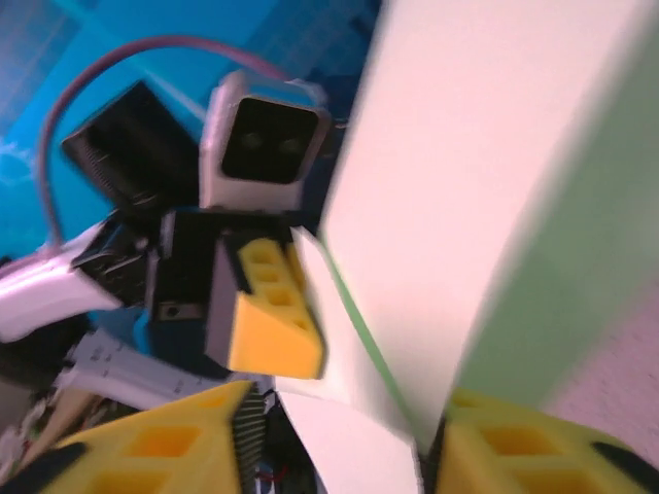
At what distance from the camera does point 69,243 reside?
33.3 cm

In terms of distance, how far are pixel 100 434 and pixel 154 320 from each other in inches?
5.96

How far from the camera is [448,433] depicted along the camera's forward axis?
0.219ft

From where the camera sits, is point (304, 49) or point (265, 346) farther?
point (304, 49)

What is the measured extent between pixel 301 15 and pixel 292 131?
0.604m

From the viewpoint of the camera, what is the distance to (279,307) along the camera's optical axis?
152 millimetres

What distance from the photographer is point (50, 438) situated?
201.8cm

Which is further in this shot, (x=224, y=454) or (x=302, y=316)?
(x=302, y=316)

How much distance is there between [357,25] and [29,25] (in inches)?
20.09

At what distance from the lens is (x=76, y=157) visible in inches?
9.17

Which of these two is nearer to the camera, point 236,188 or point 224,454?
point 224,454

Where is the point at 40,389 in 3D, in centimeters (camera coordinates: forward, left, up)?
(43.0, 31.3, -14.9)

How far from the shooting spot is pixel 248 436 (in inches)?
3.23

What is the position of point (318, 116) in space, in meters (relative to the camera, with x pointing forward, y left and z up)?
(0.182, 0.006, 0.061)

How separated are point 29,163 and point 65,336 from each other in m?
0.375

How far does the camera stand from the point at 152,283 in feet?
0.649

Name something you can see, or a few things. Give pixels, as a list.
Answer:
- paper (494, 154)

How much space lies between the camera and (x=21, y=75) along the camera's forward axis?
0.615 metres
